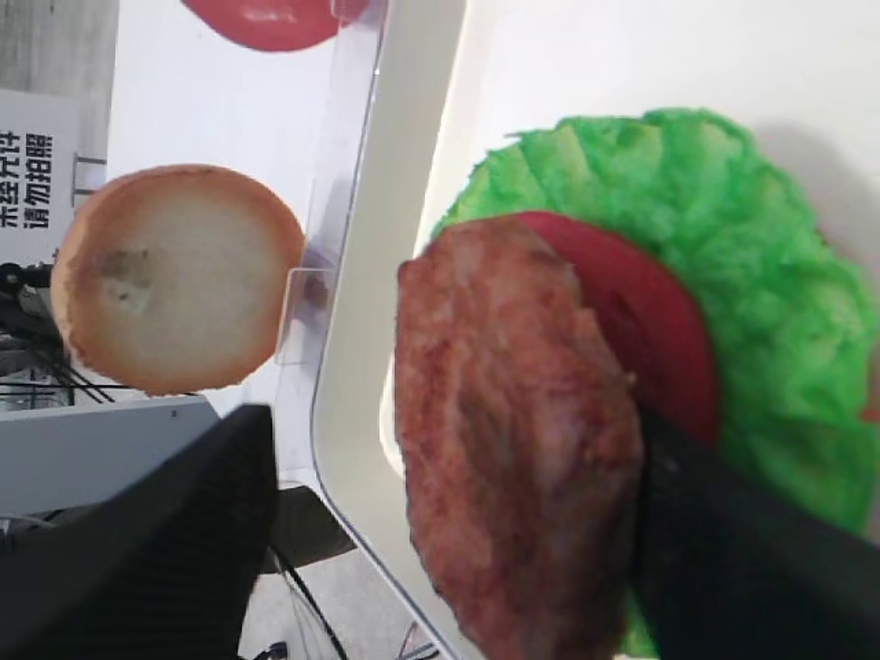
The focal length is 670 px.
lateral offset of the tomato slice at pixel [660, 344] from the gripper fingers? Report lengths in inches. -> 1.6 inches right
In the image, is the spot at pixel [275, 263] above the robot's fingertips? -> yes
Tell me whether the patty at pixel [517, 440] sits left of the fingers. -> no
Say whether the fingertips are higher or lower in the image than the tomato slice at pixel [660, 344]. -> lower
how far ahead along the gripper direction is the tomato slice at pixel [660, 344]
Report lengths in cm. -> 0.6 centimetres
